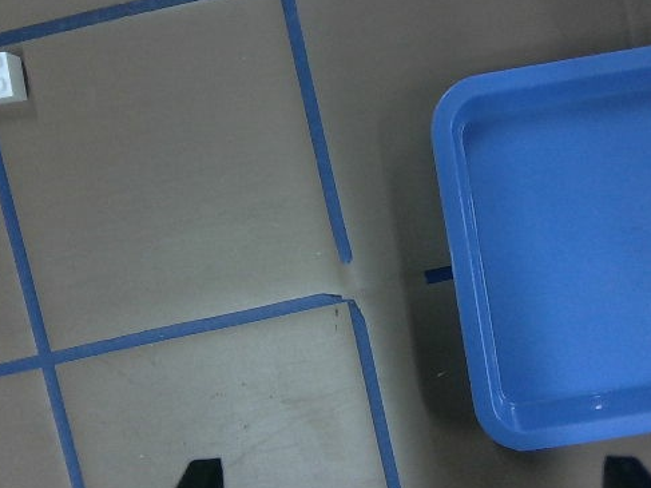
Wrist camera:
If you stretched a string from the spot at [201, 285] straight to the spot at [546, 282], how long would it be (inches)? -> 10.2
If you stretched a string from the spot at [235, 290] straight to the spot at [423, 151], how long would it be (inches)? -> 6.9
If you stretched a string from the spot at [584, 325] straight to the spot at [16, 399], how long would it be (inches)? -> 17.3
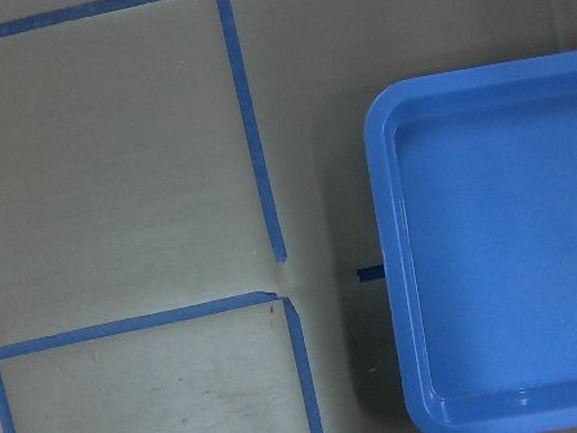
If you stretched a string from the spot at [497, 32] straight to the spot at [537, 432], how long would it be (inches)? -> 11.7
If you stretched a string from the spot at [182, 347] straight to the spot at [97, 186], how long would it be (inches)? -> 5.6
If you stretched a string from the spot at [56, 297] straight to the spot at [139, 351], how long would it be (inches)? -> 3.1
